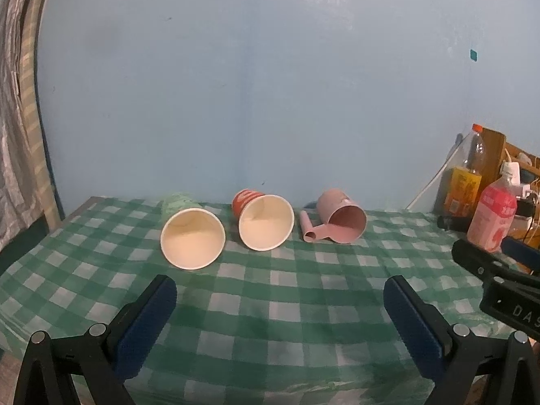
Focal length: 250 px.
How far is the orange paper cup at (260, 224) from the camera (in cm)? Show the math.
Physical size ≈ 8.8 cm
Edge pixels: (255, 250), (267, 194)
Size in the image = √((267 − 255)² + (250 − 194)²) = 57 px
Distance from the camera = focal length × physical size / size in the image = 250 × 8.8 / 57 = 38.6 cm
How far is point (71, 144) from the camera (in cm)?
42.9
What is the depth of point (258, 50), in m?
0.416
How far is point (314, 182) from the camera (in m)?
0.539
